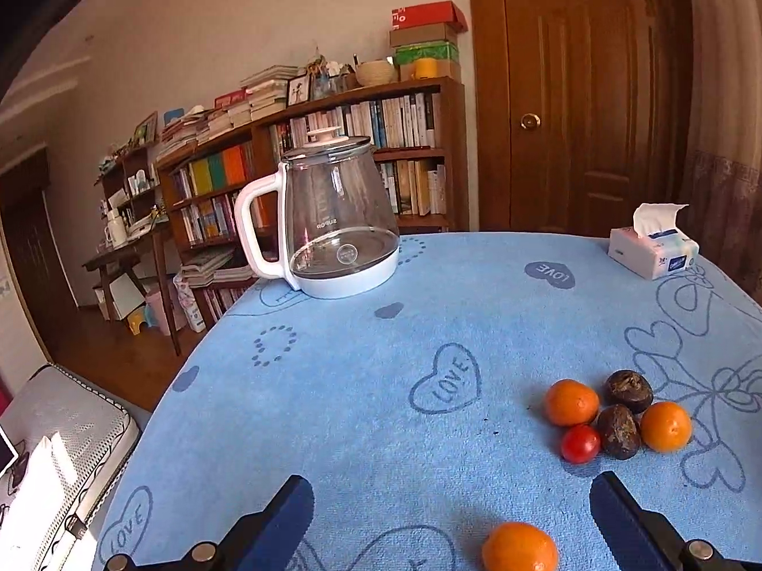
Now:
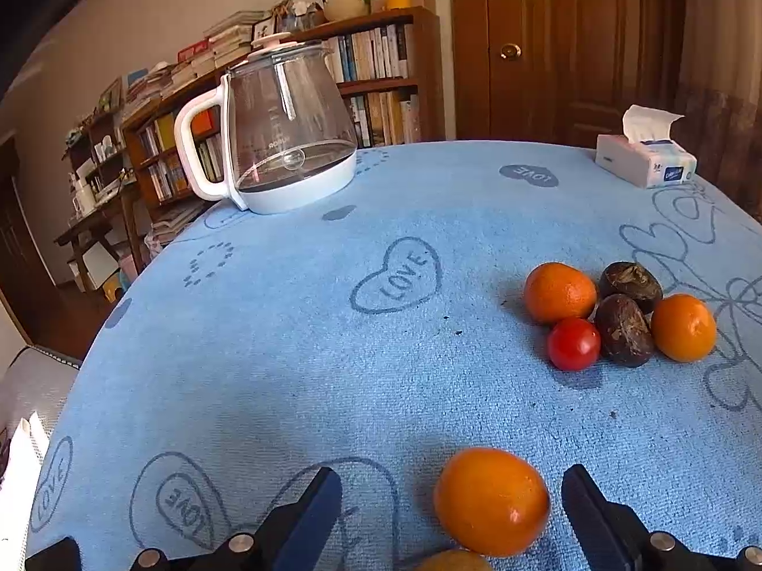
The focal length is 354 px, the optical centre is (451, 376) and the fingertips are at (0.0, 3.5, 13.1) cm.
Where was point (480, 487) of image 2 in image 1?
[514, 544]
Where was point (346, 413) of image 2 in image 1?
[414, 493]
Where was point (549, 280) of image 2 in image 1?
[564, 396]
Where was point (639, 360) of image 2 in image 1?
[629, 454]
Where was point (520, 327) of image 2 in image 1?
[541, 428]
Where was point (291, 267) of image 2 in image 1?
[353, 363]
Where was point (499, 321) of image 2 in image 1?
[525, 423]
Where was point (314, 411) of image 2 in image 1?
[389, 490]
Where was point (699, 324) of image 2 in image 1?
[676, 426]
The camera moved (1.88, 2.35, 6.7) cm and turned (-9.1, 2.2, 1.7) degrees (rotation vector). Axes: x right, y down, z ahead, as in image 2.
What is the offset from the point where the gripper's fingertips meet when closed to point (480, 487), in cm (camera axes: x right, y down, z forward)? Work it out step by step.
Same point in image 1: (514, 544)
Lens distortion: too large to triangulate
Depth ≈ 10.9 cm
Right of the camera = (x − centre x) × depth ÷ focal length = (480 − 451) × 10.9 ÷ 354 = 0.9 cm
Down from the camera = (y − centre y) × depth ÷ focal length = (487 − 376) × 10.9 ÷ 354 = 3.4 cm
Offset = (right, down, depth) − fingertips = (0.9, 3.4, 10.9) − (0.0, 3.5, 13.1) = (0.9, -0.1, -2.2) cm
Between the fingers? yes
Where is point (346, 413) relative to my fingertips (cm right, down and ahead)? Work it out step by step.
Same point in image 1: (414, 493)
Lens distortion: small
Without the rotation = (414, 493) rotated by (9.1, -2.2, -1.7) degrees = (404, 435)
Shift in x = 404 − 346 = 58 px
Pixels from centre = 404 − 451 = -47 px
Depth = (focal length × move right − pixels from centre × move ahead) ÷ shift = (354 × 1.88 − (-47) × 6.7) ÷ 58 = (665.52 − (-314.9)) ÷ 58 = 980.42 ÷ 58 = 16.9 cm
Right of the camera ≈ -5.2 cm
Down from the camera ≈ 1.8 cm
Offset = (right, down, depth) − fingertips = (-5.2, 1.8, 16.9) − (0.0, 3.5, 13.1) = (-5.2, -1.7, 3.8) cm
Between the fingers? no
